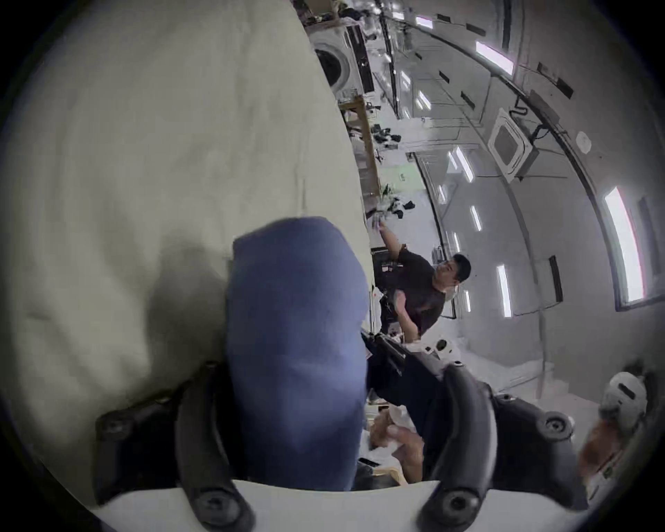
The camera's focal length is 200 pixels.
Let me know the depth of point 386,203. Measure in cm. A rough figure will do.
The depth is 419 cm.
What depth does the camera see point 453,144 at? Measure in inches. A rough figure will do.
It's roughly 216 in from the lens.
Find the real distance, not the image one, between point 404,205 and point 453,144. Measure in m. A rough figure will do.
Around 4.37 m, point to point.
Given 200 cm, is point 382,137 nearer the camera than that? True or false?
False.
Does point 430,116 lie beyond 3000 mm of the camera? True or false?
True.
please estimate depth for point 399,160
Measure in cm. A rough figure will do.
594 cm, roughly.
